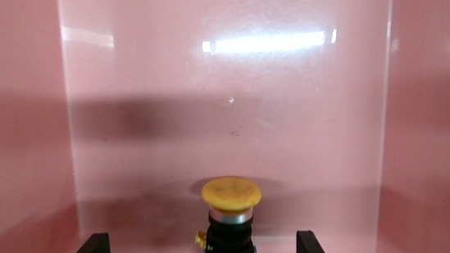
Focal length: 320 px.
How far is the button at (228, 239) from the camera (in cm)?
22.1
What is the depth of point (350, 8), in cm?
20.4
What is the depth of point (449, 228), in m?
0.162
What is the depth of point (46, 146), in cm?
19.6
